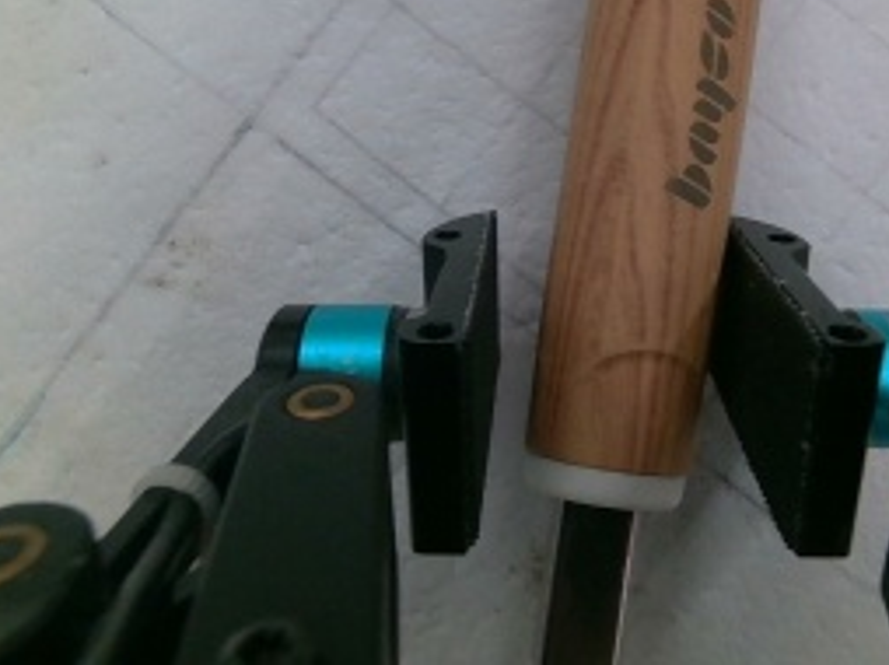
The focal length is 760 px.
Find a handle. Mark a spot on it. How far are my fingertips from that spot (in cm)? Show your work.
Where the fingertips would meet: pixel (600, 295), depth ≈ 11.4 cm
Handle: pixel (652, 159), depth ≈ 8.9 cm
Ahead = object depth - fingertip depth = 8.9 - 11.4 = -2.5 cm
Right of the fingertips ≈ 0.4 cm
Down from the fingertips ≈ -1.8 cm
Total distance = √(ahead² + right² + down²) = √((-2.5)² + 0.4² + (-1.8)²) = 3.1 cm
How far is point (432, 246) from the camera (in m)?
0.086
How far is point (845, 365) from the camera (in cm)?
6.6
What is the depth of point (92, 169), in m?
0.109
